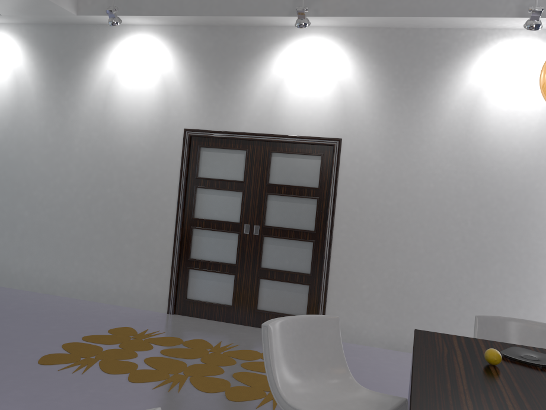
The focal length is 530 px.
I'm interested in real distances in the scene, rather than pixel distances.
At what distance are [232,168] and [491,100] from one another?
2698mm

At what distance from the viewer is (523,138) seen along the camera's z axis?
16.0 ft

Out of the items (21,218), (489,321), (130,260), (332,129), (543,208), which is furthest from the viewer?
(21,218)

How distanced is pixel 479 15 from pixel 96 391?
441 centimetres

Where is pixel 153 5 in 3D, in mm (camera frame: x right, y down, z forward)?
(-1276, -2125, 5614)

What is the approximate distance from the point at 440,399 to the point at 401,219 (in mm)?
3495

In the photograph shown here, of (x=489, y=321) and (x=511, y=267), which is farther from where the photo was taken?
(x=511, y=267)

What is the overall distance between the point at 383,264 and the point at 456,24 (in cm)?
241

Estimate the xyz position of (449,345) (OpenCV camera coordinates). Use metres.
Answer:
(0.85, 0.68, 2.54)

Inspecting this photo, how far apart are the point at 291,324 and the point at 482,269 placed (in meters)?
2.96

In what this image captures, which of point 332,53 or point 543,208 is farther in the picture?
point 332,53

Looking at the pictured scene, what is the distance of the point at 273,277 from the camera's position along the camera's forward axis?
5569 mm

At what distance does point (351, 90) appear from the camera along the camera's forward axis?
5.33m

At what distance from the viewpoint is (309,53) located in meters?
5.45

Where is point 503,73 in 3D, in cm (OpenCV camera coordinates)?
(219, -125, 494)

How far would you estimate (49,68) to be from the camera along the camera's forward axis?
20.7ft

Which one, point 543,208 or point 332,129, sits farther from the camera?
point 332,129

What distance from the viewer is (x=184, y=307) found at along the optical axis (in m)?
5.85

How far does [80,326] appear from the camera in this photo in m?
5.08

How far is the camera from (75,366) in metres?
4.00

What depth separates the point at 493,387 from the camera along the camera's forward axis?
6.46 ft

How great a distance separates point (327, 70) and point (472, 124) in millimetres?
1541

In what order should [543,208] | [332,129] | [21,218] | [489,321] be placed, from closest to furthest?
[489,321], [543,208], [332,129], [21,218]
